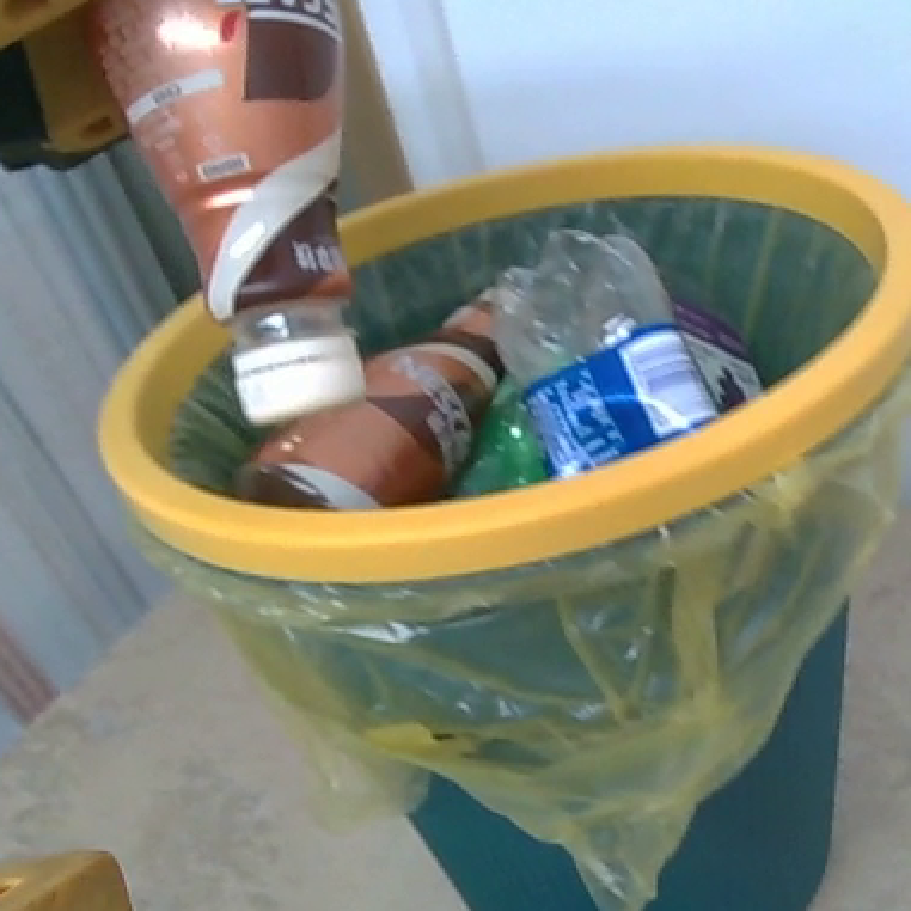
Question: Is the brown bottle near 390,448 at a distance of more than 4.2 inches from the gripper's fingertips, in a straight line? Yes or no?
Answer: yes

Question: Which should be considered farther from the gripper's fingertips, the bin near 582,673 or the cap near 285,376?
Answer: cap

